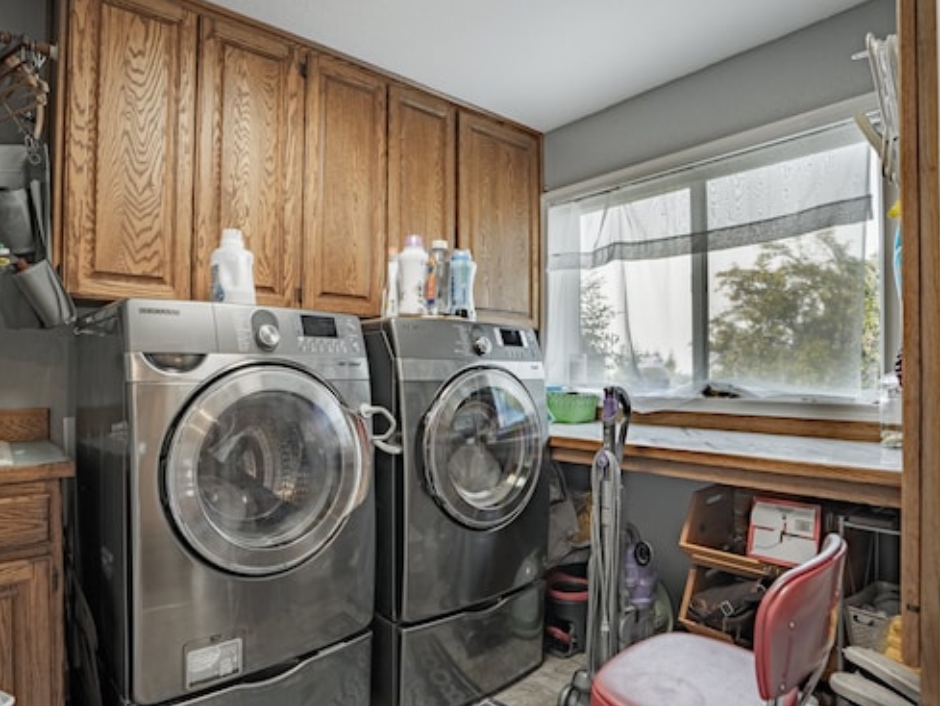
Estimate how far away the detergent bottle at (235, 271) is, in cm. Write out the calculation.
Edge pixels: (232, 228), (234, 304)
True span ≈ 25.0 cm
Apparent span = √((234 - 232)² + (304 - 228)²) = 76 px
Focal length ≈ 590 px
Depth = focal length · true span / apparent span = 590 · 25.0 / 76 = 194.1 cm
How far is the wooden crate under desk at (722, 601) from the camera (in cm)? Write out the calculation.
Edge pixels: (690, 570), (764, 594)
True span ≈ 27.1 cm
Apparent span = √((764 - 690)² + (594 - 570)²) = 78 px
Depth = focal length · true span / apparent span = 590 · 27.1 / 78 = 205.0 cm
